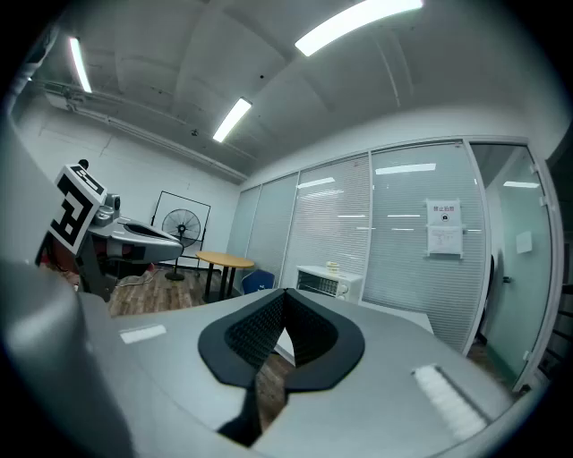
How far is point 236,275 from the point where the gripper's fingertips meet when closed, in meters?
2.912

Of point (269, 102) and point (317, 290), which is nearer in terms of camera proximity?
point (317, 290)

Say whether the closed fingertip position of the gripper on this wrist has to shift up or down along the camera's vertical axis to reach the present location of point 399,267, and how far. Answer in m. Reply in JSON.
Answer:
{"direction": "down", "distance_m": 0.310}

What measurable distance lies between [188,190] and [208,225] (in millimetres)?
977

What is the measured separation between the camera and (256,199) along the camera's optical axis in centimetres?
283.0

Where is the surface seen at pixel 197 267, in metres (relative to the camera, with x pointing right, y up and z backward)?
(-2.160, -1.027, -2.809)

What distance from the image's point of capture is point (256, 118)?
236.9 cm

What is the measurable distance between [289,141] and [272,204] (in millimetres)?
1372

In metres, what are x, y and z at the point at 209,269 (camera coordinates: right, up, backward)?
(-1.279, -0.751, -1.988)

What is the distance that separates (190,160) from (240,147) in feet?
4.457

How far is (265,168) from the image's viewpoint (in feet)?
9.531

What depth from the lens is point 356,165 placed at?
142.0cm

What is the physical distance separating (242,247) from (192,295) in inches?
51.66

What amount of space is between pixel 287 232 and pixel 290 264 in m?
0.462

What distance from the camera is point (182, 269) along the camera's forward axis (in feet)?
8.636

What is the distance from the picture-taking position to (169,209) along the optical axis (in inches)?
92.92

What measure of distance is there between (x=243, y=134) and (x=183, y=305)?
11.818 ft

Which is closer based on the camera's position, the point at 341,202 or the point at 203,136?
the point at 341,202

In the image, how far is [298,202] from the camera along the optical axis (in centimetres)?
194.6

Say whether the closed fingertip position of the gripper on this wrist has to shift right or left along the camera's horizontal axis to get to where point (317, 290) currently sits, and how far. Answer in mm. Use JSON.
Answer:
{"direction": "right", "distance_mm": 252}

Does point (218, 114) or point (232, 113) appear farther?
point (218, 114)

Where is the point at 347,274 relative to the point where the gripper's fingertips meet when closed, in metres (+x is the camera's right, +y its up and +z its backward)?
(0.428, -0.294, -0.754)

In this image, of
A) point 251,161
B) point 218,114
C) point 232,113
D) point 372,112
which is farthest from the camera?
point 251,161

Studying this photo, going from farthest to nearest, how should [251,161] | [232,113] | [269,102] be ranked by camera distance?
[251,161] > [269,102] > [232,113]

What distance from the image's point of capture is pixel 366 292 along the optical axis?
105.7 cm

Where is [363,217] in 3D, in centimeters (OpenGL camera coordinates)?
(77.2, 6.6, -125.0)

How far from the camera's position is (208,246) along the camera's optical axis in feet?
9.808
